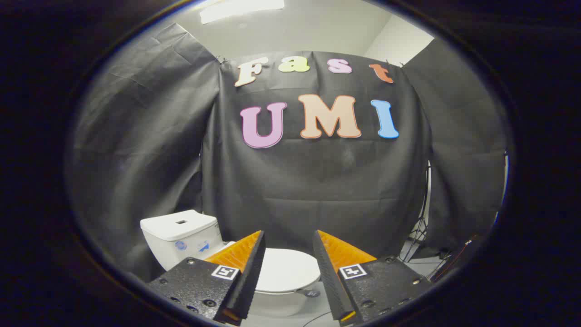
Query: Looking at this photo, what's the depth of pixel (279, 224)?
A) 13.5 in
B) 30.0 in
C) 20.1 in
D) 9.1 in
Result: B
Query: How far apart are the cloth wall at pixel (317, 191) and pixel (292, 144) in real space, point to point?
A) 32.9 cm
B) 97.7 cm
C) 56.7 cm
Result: A
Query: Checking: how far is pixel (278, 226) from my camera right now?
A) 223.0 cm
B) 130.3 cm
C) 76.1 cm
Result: C
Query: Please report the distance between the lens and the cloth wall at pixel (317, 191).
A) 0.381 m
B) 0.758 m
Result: B
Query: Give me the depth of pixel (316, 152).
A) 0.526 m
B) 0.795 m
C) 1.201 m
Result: B
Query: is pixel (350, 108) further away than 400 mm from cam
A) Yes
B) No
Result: A
